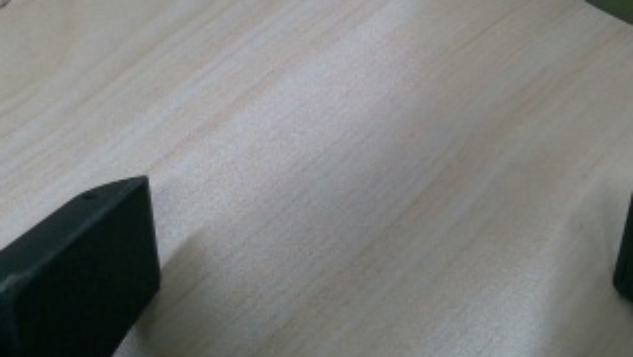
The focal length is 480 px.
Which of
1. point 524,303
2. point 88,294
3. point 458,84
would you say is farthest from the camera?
point 458,84

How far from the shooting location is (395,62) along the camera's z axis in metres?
0.121

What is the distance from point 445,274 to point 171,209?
6.1 cm

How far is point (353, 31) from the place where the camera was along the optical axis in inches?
4.95

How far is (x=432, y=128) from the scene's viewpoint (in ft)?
0.369

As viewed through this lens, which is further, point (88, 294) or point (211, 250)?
point (211, 250)

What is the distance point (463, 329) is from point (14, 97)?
0.119 meters

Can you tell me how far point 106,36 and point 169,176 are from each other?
48mm

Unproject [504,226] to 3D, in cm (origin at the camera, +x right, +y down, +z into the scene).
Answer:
(4.1, 1.0, 10.1)

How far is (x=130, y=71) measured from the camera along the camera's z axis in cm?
12.4

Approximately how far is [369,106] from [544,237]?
5.0 centimetres

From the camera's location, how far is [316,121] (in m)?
0.115

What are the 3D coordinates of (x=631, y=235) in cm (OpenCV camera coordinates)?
(5.5, 1.0, 8.0)

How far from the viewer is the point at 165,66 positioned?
0.406ft

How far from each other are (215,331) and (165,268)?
17 millimetres

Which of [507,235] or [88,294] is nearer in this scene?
[88,294]

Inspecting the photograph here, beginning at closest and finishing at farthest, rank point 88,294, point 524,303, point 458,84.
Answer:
point 88,294 < point 524,303 < point 458,84

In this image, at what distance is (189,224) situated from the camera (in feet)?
0.346

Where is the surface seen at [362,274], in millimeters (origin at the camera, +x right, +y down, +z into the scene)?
(10, 20, 99)

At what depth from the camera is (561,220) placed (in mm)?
101

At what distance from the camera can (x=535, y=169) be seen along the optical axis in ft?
0.349
